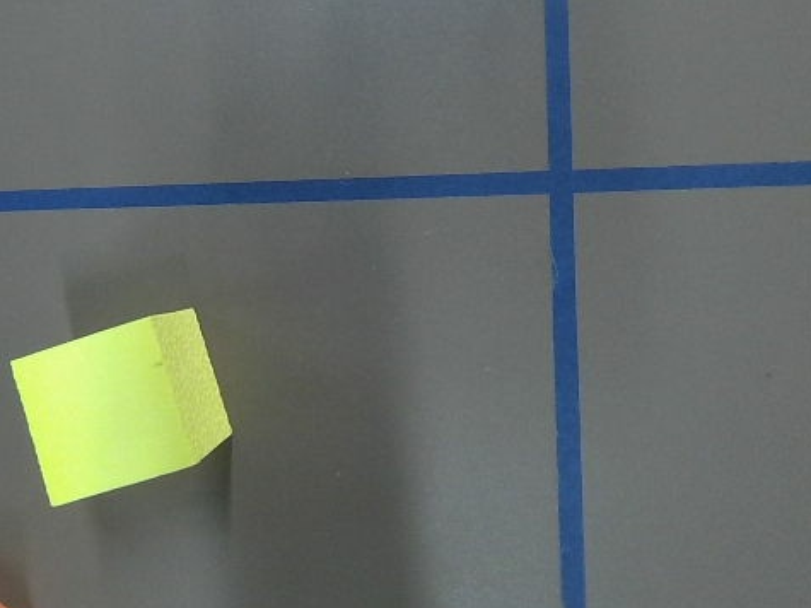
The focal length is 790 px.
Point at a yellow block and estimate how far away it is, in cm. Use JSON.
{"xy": [122, 405], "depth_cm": 30.4}
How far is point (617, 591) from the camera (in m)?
0.335
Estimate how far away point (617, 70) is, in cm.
33.7
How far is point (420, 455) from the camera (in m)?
0.348
